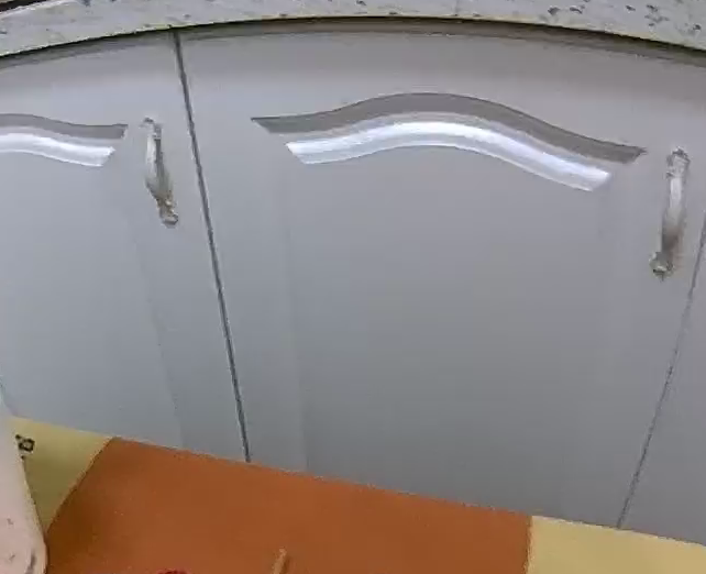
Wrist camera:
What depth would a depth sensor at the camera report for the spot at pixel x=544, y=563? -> 31.9 cm.
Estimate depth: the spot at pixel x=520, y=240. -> 56.6 cm.
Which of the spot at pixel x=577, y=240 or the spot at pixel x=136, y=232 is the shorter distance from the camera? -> The spot at pixel x=577, y=240.
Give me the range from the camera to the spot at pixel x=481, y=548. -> 33.0 cm.
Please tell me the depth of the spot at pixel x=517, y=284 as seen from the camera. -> 58.6 cm.
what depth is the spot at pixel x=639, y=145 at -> 49.6 cm.
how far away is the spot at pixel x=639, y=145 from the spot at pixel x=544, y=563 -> 33.4 cm.
